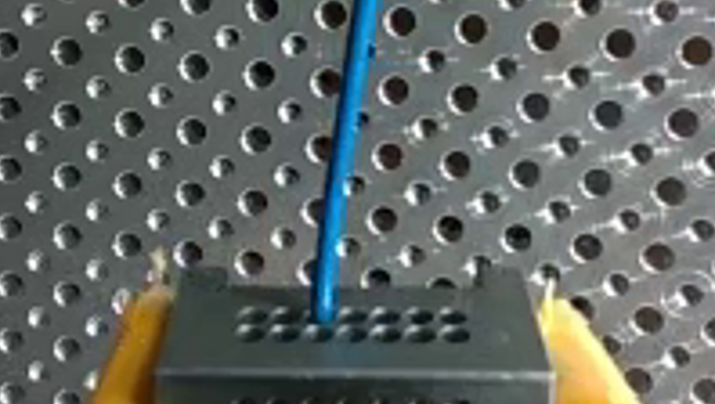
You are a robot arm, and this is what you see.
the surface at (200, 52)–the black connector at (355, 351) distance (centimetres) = 22
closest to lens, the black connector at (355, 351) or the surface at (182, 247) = black connector at (355, 351)
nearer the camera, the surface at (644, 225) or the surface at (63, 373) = surface at (644, 225)
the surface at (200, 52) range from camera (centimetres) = 32
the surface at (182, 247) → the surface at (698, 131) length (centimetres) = 16
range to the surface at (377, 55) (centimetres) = 31
